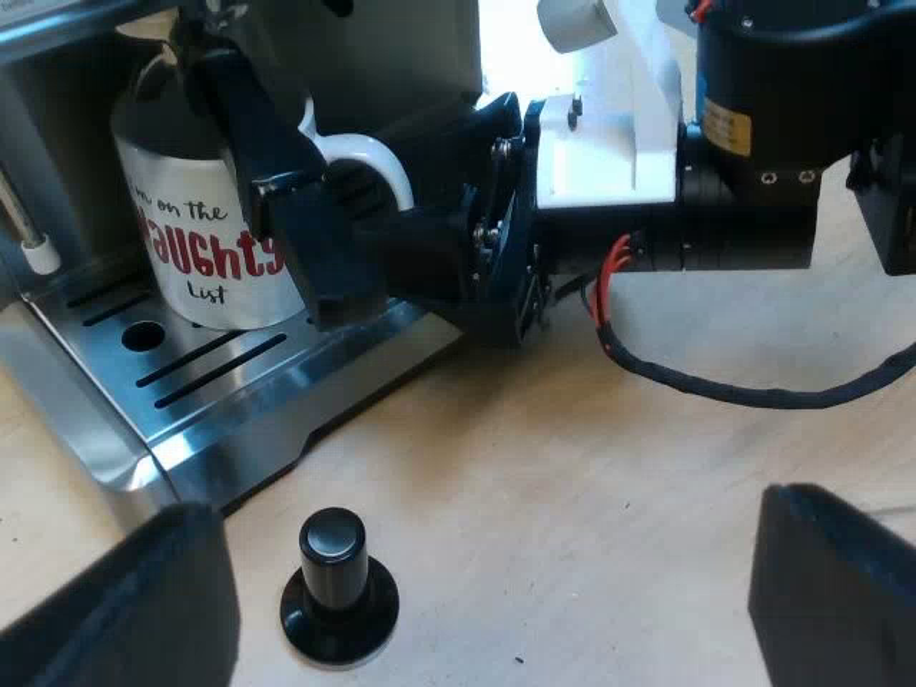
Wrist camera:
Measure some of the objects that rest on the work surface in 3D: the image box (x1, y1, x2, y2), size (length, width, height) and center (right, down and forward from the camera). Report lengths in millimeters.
1. black coffee tamper: [281, 508, 399, 667]; [48, 37, 68]; [-47, 97, 342] mm

